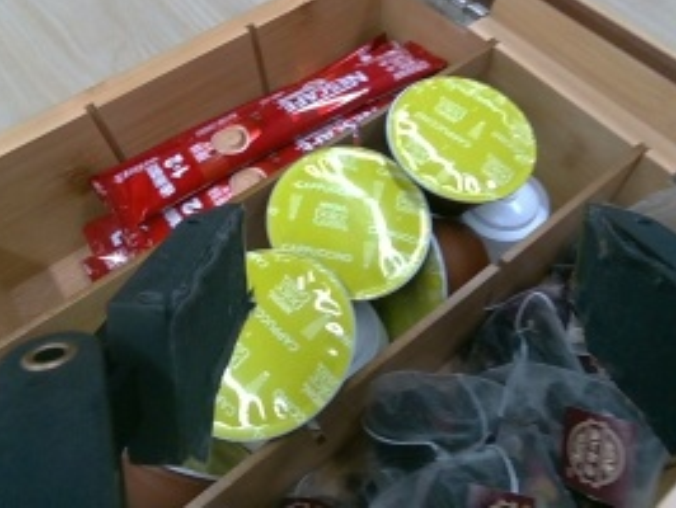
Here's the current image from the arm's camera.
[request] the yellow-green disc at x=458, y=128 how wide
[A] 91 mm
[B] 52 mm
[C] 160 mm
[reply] B
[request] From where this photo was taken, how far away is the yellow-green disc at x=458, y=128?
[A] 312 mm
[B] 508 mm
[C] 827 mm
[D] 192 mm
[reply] D
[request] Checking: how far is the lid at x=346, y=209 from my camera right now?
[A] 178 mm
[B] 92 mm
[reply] A
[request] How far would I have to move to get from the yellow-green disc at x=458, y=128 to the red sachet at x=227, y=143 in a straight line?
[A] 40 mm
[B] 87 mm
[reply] B
